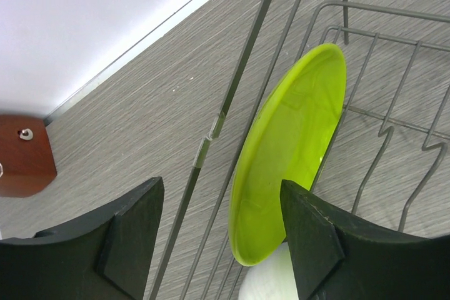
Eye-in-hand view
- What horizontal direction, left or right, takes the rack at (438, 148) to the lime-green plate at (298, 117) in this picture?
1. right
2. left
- 2
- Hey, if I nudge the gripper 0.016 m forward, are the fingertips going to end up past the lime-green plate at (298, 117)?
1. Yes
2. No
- 2
